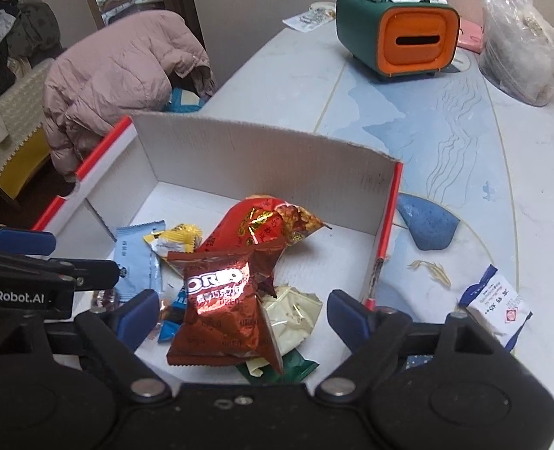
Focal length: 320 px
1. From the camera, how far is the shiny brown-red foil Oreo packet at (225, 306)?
roughly 18.9 cm
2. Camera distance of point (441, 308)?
roughly 27.4 cm
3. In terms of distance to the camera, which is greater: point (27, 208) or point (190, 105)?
point (27, 208)
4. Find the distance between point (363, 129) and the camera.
roughly 42.5 cm
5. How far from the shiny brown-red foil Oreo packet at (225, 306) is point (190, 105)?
roughly 89.2 cm
